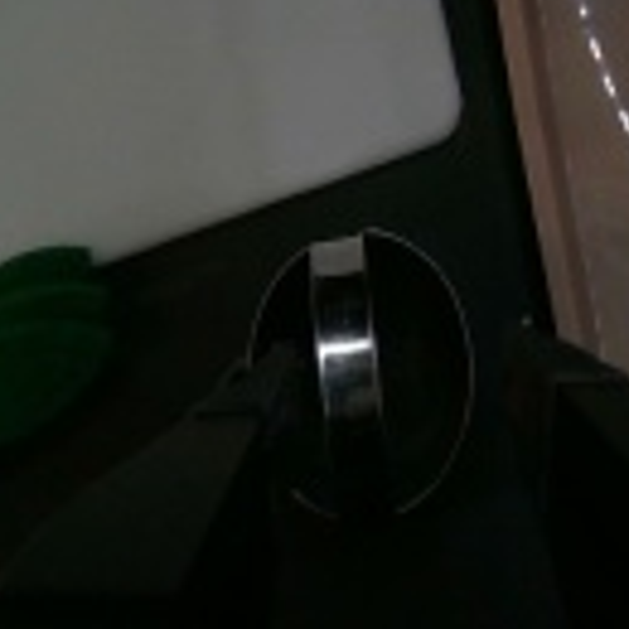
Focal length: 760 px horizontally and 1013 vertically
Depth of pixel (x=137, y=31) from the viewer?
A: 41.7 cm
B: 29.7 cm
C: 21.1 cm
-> C
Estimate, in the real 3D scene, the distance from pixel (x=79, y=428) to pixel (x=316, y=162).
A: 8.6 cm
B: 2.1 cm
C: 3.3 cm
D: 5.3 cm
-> A
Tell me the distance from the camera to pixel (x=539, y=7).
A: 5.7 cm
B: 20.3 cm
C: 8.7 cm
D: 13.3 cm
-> B
